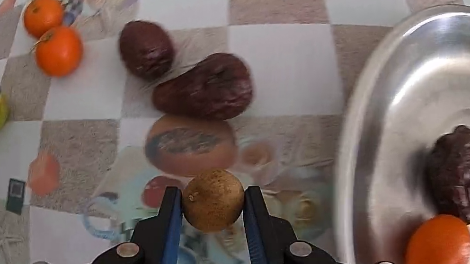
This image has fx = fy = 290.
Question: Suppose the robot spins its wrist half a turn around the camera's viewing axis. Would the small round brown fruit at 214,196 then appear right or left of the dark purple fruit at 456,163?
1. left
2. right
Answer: 2.

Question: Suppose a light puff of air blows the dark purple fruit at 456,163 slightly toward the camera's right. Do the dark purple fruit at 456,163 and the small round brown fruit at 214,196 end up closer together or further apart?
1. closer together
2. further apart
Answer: 2.

